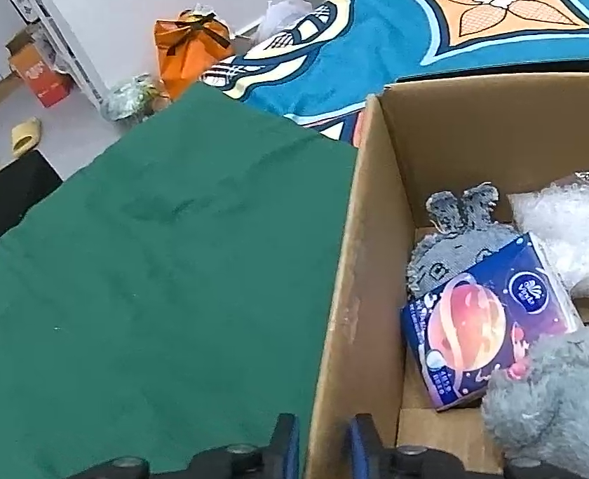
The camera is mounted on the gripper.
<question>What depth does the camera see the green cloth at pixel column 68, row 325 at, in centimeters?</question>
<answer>35.8 cm</answer>
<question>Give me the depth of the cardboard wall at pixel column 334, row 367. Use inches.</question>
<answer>5.8 in</answer>
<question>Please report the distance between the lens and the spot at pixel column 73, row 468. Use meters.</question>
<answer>0.277 m</answer>
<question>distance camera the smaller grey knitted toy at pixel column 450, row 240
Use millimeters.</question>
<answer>247 mm</answer>
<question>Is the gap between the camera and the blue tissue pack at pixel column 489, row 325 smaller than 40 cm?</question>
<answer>yes</answer>
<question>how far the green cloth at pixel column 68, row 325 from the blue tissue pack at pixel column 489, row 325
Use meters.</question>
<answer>0.295 m</answer>
